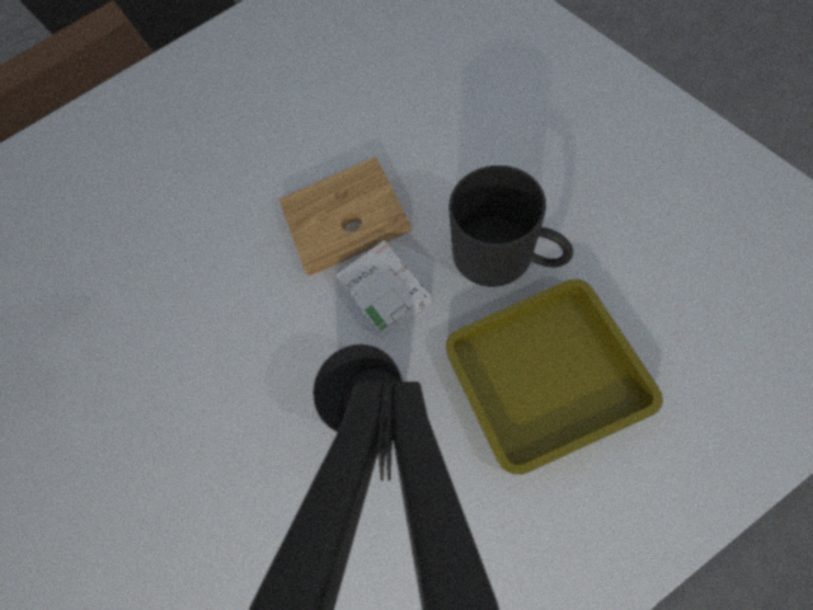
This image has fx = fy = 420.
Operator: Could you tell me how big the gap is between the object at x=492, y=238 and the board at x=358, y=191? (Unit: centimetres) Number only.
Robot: 5.2
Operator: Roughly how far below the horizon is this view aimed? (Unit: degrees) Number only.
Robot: 68
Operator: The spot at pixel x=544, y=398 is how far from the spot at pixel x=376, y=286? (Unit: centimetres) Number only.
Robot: 20.4
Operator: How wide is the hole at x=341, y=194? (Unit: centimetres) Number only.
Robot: 1.6
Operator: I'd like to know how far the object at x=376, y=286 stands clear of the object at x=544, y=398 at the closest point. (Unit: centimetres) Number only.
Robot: 4.7
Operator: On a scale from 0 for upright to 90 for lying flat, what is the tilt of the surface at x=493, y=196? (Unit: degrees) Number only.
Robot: 0
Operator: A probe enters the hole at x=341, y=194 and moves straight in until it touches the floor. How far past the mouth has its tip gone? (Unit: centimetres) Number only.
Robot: 0.6
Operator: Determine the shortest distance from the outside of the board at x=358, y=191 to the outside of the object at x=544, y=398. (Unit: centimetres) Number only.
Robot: 14.0
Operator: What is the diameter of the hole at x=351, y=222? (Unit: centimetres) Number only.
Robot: 2.5
